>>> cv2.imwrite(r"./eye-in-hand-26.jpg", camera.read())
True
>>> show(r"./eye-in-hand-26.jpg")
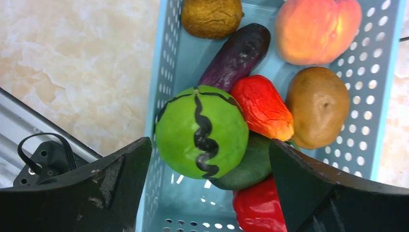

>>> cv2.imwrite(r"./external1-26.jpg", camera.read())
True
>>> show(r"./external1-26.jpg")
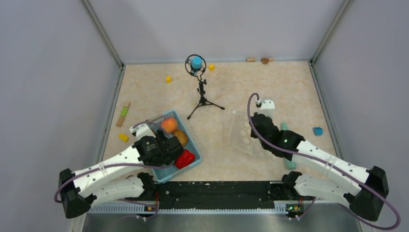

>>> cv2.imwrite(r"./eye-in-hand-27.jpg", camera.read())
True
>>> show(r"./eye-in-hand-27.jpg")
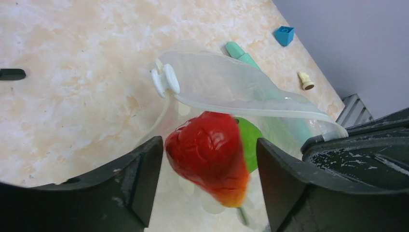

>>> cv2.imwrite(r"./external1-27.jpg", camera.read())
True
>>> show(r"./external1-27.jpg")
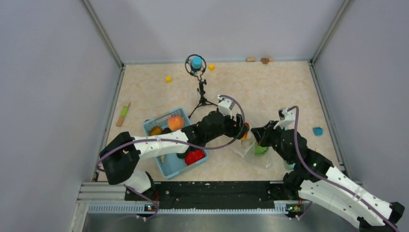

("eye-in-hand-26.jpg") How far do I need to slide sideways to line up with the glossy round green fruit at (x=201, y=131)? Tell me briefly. It's 0.004 m left.
